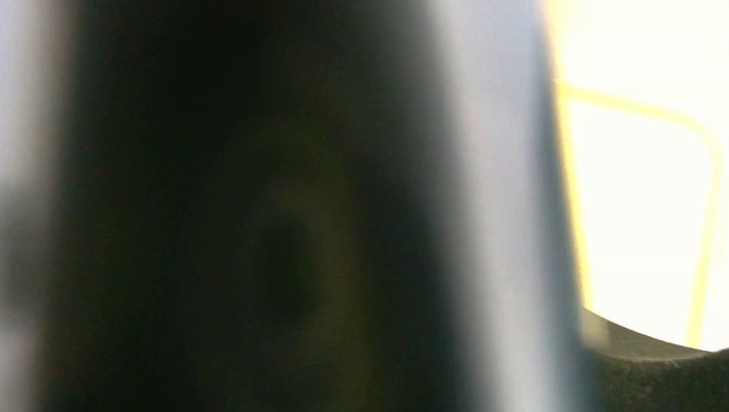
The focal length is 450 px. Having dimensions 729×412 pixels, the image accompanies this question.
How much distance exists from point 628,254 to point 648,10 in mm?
201

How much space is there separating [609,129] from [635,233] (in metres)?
0.07

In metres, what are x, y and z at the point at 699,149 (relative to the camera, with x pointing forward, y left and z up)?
(0.272, -0.213, 0.036)

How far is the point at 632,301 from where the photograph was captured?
0.24 metres

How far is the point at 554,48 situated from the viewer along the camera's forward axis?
32.6cm

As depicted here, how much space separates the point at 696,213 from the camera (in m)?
0.26

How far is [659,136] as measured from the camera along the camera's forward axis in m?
0.28

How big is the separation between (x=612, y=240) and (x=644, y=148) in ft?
0.23

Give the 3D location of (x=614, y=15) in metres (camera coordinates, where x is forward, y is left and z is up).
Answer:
(0.331, -0.191, 0.145)

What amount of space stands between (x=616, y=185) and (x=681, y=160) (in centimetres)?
4.6

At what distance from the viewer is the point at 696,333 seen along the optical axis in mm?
229

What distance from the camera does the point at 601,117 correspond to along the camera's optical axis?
29.3cm

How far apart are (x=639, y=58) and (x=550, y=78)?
67mm

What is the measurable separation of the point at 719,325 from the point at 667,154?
107mm

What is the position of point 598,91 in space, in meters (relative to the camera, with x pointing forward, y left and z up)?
(0.305, -0.163, 0.080)

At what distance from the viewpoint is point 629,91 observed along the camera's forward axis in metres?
0.30

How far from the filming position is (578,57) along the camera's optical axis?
320 mm

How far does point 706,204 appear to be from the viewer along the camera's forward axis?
0.26 meters
